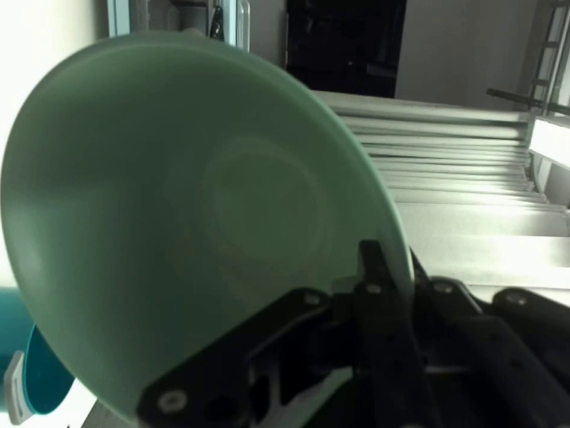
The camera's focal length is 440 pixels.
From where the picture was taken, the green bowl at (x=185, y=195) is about 0.2 metres away.
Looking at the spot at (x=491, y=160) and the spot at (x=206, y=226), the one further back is the spot at (x=491, y=160).
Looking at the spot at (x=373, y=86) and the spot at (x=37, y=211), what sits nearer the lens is the spot at (x=37, y=211).
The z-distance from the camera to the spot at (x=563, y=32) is 2.6 metres.
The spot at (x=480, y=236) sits 2.3 metres from the camera.
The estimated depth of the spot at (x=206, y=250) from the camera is 0.2 metres.
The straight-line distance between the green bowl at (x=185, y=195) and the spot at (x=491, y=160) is 3.0 metres.
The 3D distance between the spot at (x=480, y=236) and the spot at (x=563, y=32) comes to 1.4 metres.
